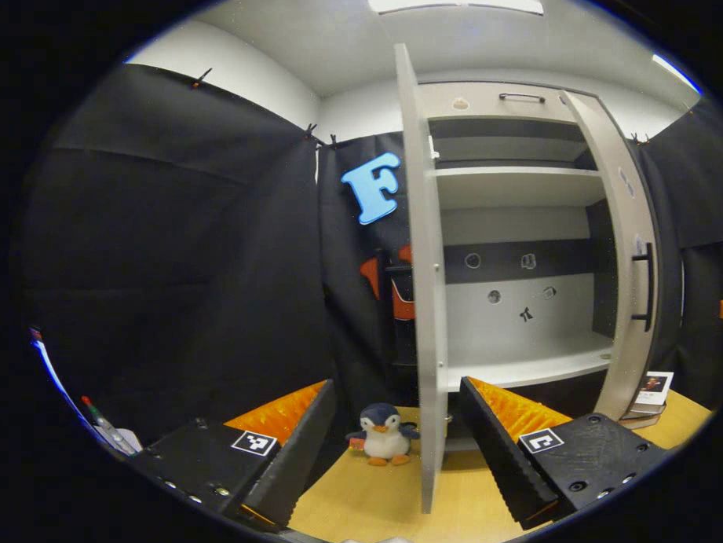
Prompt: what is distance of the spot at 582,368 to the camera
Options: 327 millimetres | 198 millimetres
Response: 327 millimetres

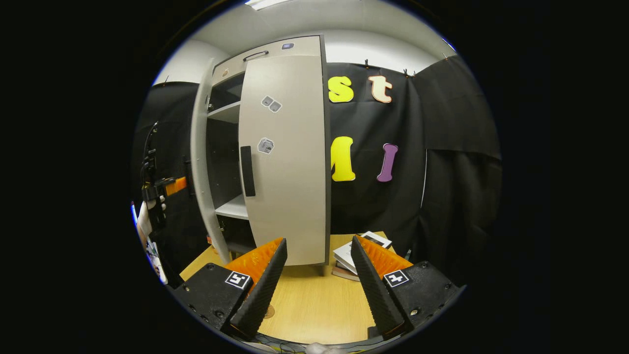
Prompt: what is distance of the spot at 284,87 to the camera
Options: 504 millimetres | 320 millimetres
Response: 320 millimetres

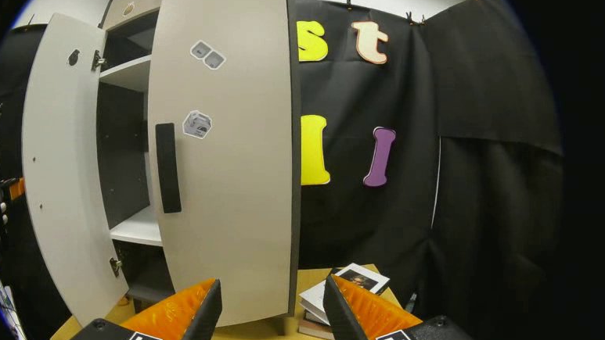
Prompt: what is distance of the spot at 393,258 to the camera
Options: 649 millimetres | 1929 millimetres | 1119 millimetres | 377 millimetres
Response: 1119 millimetres

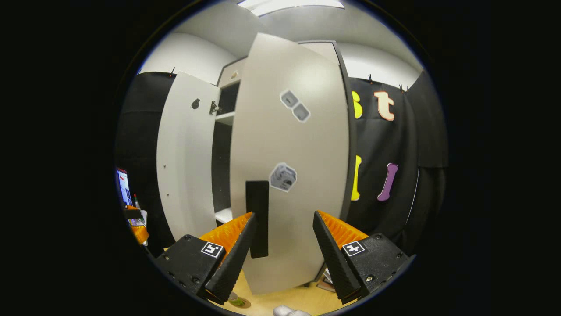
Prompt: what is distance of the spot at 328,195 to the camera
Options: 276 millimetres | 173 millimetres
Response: 276 millimetres

